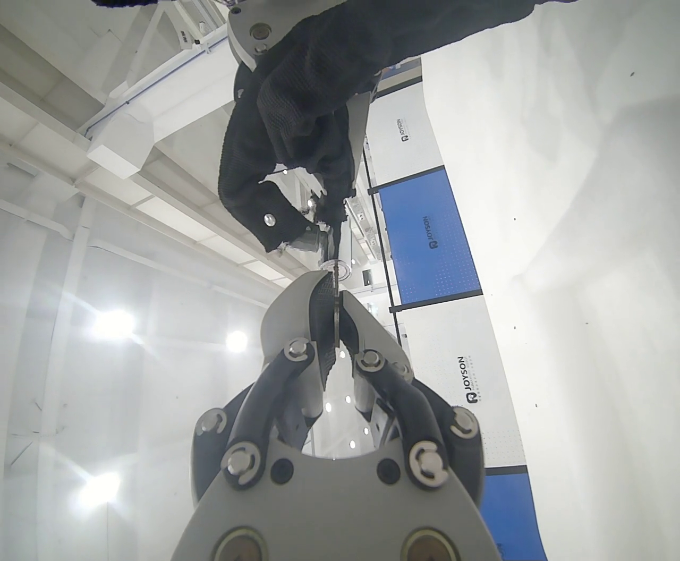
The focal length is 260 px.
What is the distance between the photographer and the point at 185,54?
10.993 ft

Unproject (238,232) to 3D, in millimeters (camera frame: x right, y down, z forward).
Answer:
(-2229, -1339, 5792)

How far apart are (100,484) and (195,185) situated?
16.276 feet

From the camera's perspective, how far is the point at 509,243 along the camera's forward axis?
1.040 ft

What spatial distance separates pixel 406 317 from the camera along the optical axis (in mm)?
2579

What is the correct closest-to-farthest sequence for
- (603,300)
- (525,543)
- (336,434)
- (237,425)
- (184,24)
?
(237,425) → (603,300) → (525,543) → (184,24) → (336,434)

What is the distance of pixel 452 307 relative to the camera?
245.5 centimetres

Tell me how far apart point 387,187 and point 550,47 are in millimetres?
3125

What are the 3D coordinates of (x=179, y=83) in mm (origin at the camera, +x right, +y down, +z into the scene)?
(-2314, -3089, 3553)

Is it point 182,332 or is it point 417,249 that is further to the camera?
point 182,332

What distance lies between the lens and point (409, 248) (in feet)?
9.11

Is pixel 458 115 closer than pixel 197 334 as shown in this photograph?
Yes

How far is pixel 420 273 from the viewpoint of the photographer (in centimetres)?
267.2

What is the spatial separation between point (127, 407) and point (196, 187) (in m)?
4.02

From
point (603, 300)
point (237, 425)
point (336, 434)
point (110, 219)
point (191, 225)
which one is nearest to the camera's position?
point (237, 425)

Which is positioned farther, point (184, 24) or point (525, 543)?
point (184, 24)

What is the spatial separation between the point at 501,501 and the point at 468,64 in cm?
277.2

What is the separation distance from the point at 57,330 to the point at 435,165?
509.6cm

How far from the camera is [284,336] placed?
10.4cm

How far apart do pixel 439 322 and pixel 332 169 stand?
8.393 feet

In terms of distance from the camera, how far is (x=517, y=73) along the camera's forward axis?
0.21 metres

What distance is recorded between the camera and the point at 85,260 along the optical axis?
357.5cm

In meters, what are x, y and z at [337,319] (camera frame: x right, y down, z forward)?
(0.001, 0.014, 0.123)
